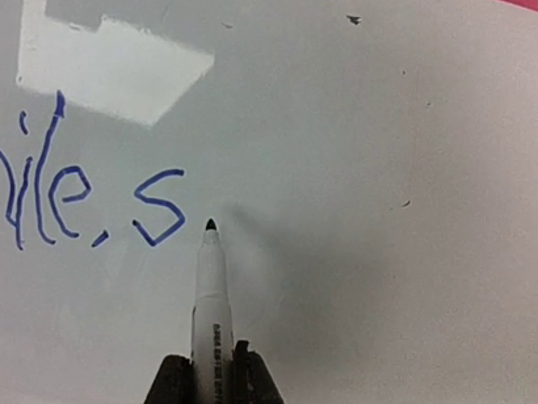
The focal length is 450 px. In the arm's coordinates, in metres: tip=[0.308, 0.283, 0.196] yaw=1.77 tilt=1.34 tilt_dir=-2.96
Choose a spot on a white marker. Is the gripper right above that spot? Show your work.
White marker: pixel (211, 310)
Where the gripper would land: (219, 373)
Error right in the image ≈ -0.002 m
Error up in the image ≈ 0.018 m
Image right, in the arm's axes = (cos(yaw), sin(yaw)) = (cos(1.77), sin(1.77)) = (-0.198, 0.980)
Image up, in the arm's axes = (-sin(yaw), cos(yaw)) = (-0.980, -0.198)
Move = error right × image right + error up × image up = -0.002 × (-0.198, 0.980) + 0.018 × (-0.980, -0.198) = (-0.017, -0.006) m
Target = tip + move = (0.308, 0.283) + (-0.017, -0.006) = (0.291, 0.277) m
Length of the move = √((-0.017)² + (-0.006)²) = 0.018 m
Lined up (within 0.02 m)? 0.018 < 0.02, so yes
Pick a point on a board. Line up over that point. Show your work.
Board: pixel (416, 159)
Where the gripper would land: (219, 373)
Error right in the image ≈ 0.072 m
Error up in the image ≈ 0.072 m
Image right, in the arm's axes = (cos(yaw), sin(yaw)) = (cos(1.77), sin(1.77)) = (-0.198, 0.980)
Image up, in the arm's axes = (-sin(yaw), cos(yaw)) = (-0.980, -0.198)
Move = error right × image right + error up × image up = 0.072 × (-0.198, 0.980) + 0.072 × (-0.980, -0.198) = (-0.085, 0.056) m
Target = tip + move = (0.308, 0.283) + (-0.085, 0.056) = (0.223, 0.339) m
Length of the move = √((-0.085)² + 0.056²) = 0.102 m
Lined up before the move (within 0.02 m)? 0.102 ≥ 0.02, so no
